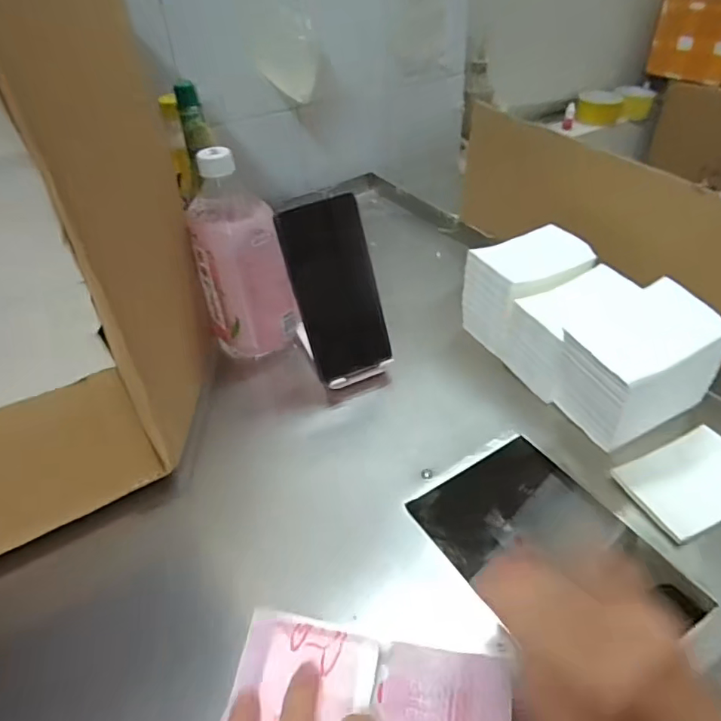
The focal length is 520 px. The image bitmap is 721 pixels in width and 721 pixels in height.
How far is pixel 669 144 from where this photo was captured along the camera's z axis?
1.113 metres

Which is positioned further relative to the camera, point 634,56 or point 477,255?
point 634,56

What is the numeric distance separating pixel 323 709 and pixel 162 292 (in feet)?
0.979

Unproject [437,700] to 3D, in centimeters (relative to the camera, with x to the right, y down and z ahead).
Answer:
(4.4, 19.5, 29.7)

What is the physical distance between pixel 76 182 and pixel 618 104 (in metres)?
1.157

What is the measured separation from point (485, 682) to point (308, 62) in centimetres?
63.9

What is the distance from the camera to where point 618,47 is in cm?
140.4

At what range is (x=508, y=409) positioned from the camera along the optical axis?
48.5 centimetres

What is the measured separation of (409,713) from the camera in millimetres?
295

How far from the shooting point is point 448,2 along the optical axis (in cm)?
75.0

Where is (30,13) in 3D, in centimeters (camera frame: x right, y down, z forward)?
(-16.5, -17.3, 25.8)

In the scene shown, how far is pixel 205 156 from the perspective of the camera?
45.2 centimetres

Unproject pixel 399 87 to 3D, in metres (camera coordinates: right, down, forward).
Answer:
(0.059, -0.412, 0.784)

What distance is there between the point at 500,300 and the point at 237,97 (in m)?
0.460

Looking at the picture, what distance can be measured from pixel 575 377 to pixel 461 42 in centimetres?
62.9

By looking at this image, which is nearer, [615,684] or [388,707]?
[615,684]

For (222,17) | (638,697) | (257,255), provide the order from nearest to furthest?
(638,697) → (257,255) → (222,17)

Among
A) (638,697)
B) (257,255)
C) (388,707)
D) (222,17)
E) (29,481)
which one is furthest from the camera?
(222,17)

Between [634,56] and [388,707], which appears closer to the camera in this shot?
[388,707]

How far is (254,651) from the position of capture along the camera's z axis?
1.046 ft

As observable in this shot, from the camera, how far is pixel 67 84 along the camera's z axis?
0.286m

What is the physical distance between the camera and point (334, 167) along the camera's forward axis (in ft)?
2.596

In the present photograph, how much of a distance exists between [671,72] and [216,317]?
1093mm
